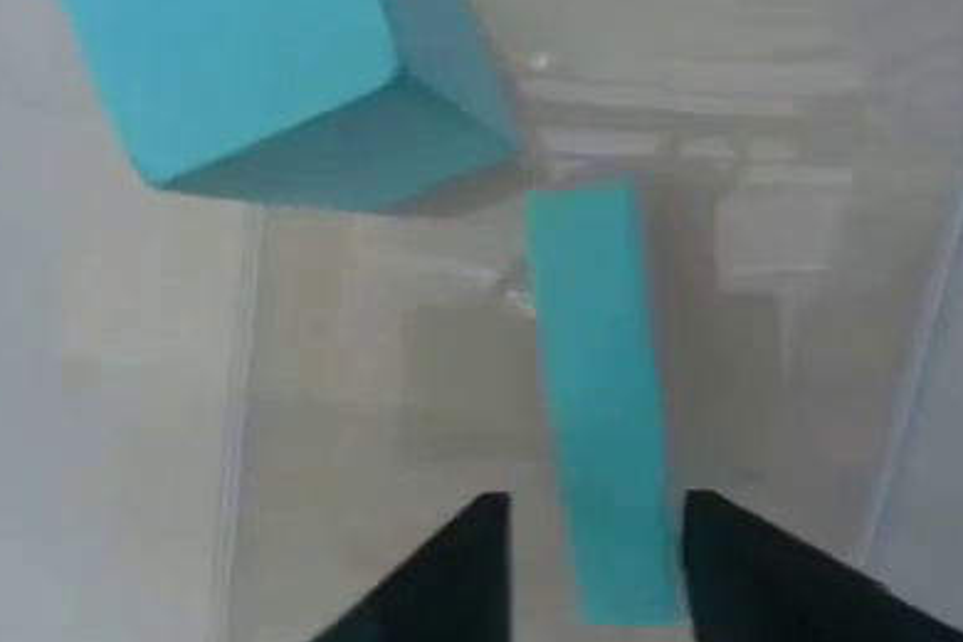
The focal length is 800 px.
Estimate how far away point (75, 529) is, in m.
0.156
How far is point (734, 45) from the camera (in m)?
0.121
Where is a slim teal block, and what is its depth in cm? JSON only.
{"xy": [596, 398], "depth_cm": 11.2}
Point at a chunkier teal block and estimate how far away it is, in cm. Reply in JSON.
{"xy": [272, 75], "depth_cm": 7.0}
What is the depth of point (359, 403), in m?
0.143
